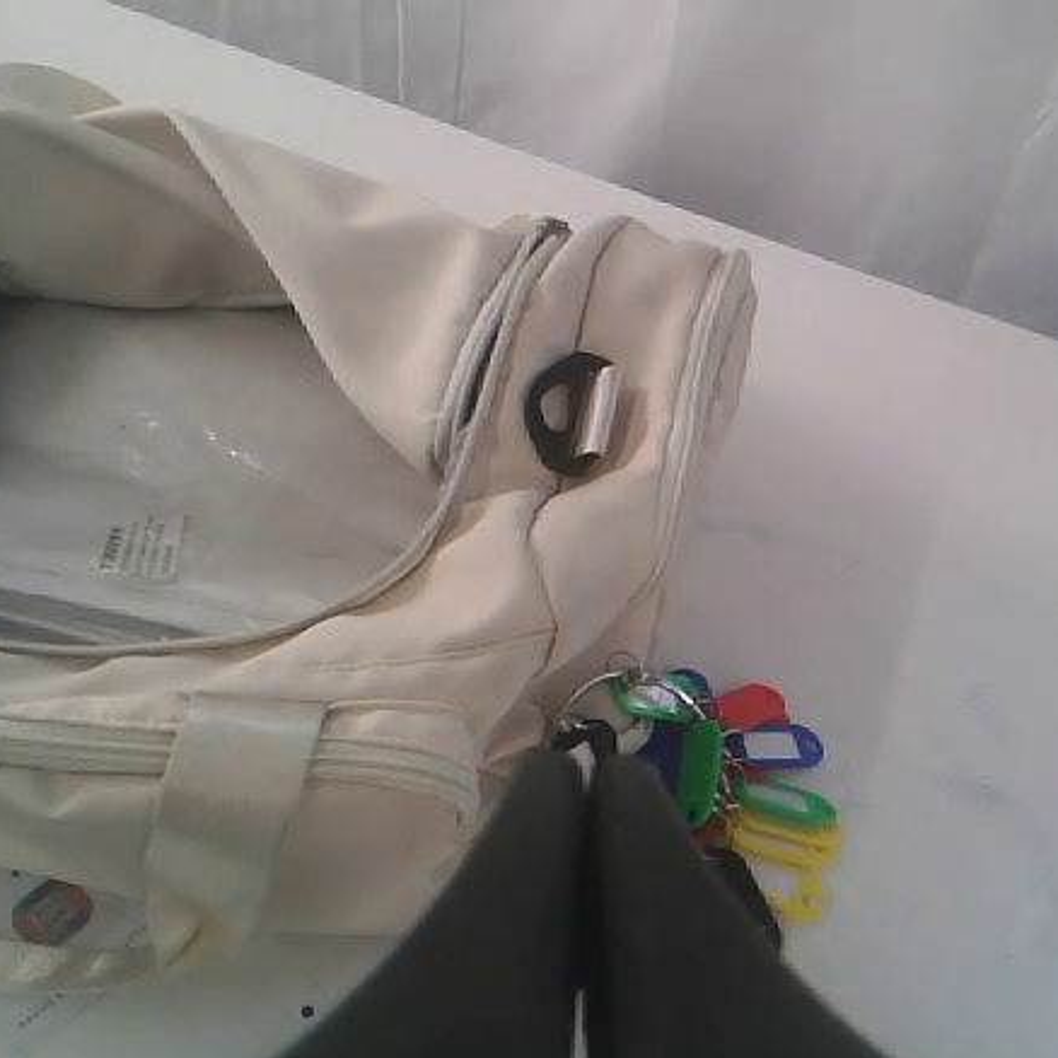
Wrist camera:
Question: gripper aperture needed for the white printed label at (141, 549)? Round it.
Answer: 0.03 m

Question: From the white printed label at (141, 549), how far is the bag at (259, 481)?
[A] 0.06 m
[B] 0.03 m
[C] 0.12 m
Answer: A

